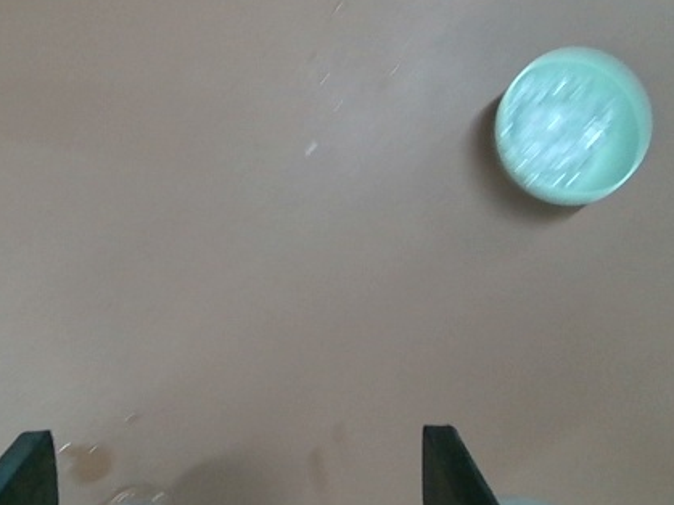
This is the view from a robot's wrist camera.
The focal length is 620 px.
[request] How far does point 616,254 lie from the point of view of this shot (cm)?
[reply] Approximately 62.2 cm
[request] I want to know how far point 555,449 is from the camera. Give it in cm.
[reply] Approximately 61.7 cm
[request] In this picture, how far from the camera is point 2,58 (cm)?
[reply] Approximately 56.3 cm
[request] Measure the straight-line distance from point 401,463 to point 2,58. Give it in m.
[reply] Approximately 0.543 m
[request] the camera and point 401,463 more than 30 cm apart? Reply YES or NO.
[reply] YES
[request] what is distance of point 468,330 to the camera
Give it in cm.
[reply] Approximately 60.8 cm
